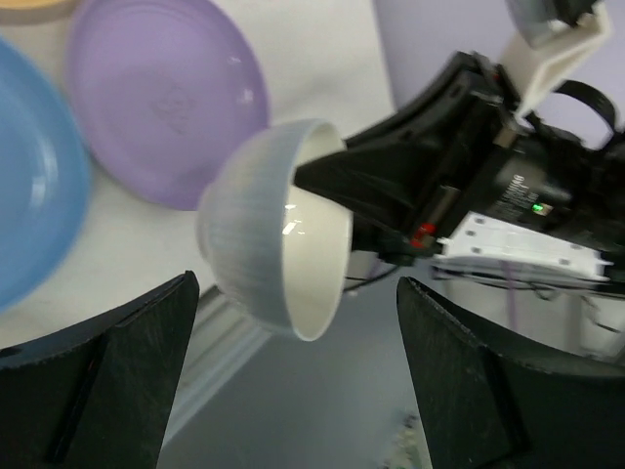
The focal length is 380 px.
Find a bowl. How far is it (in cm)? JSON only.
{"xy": [269, 234], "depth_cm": 15.5}
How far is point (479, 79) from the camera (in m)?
0.191
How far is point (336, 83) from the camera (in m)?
0.549
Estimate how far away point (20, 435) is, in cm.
6.2
